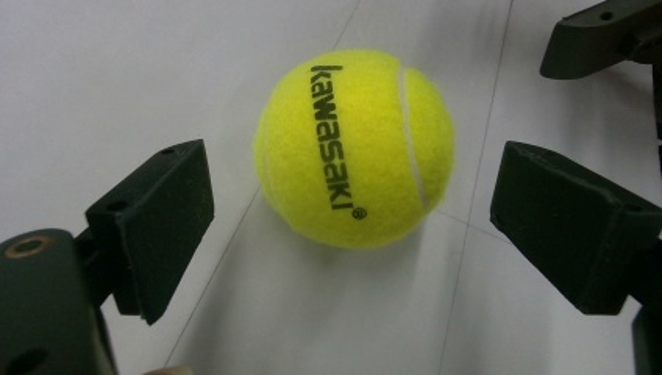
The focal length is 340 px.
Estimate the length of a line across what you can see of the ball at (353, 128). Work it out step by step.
Actual size ≈ 5.9 cm
Edges: (353, 50), (353, 247)
Size in the image = 247 − 50 = 197 px
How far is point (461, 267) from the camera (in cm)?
14.7
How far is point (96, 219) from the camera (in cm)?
6.5
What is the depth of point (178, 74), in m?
0.156
